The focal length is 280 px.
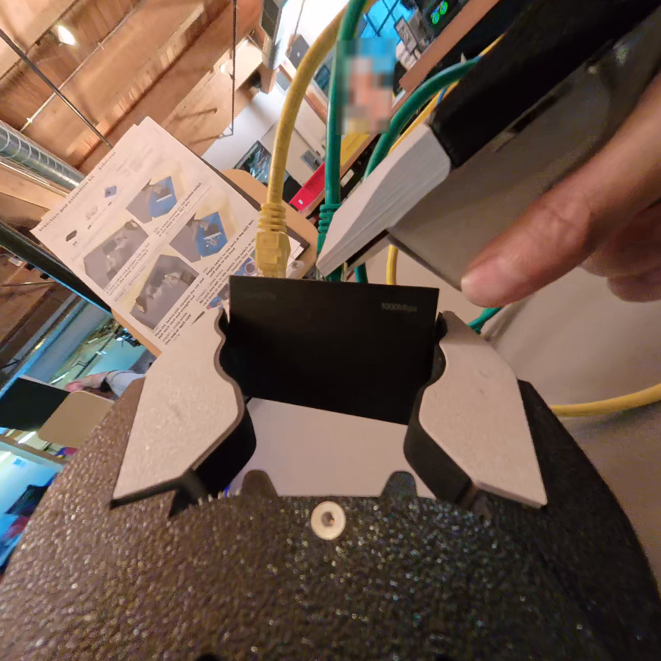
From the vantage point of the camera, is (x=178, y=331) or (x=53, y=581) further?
(x=178, y=331)

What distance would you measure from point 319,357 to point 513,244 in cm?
7.4

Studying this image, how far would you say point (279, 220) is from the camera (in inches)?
4.36

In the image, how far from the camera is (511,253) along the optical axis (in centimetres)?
8.0

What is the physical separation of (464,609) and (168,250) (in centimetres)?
56.1

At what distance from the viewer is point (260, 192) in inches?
19.12

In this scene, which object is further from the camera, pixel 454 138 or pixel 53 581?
pixel 454 138

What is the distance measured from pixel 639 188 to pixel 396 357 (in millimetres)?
77

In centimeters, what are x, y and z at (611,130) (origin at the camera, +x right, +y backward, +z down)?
(7.5, -7.4, -5.3)

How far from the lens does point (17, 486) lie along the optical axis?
433.8 centimetres

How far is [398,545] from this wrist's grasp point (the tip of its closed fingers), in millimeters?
108

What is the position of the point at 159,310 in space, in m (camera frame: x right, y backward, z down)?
(-0.288, -0.468, -0.035)

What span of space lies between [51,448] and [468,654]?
21.758ft

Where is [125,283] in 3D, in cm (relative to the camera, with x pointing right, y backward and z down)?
(-35.3, -47.8, -8.2)

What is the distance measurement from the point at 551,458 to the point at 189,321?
49.4 cm

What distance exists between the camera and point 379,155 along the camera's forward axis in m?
0.124

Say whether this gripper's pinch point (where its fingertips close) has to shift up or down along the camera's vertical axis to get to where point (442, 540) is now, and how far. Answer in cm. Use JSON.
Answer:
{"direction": "down", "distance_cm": 4.6}

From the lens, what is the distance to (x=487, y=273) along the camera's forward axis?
0.084 metres

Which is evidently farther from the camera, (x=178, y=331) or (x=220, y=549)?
(x=178, y=331)

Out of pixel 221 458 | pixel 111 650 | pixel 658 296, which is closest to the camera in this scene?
pixel 111 650

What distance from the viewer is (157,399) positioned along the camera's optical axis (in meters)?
0.077

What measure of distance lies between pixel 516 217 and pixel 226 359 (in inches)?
4.17

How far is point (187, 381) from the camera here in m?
0.083

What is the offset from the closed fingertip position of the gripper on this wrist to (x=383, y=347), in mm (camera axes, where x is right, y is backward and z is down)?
(21, 37, 17)

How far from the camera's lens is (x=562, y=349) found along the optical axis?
16.8 cm

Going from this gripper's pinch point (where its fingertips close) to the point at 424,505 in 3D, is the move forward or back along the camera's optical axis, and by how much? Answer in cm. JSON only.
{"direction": "back", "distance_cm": 9.2}

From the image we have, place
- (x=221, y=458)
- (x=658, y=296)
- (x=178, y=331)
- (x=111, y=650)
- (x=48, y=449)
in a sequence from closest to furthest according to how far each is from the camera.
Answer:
(x=111, y=650)
(x=221, y=458)
(x=658, y=296)
(x=178, y=331)
(x=48, y=449)
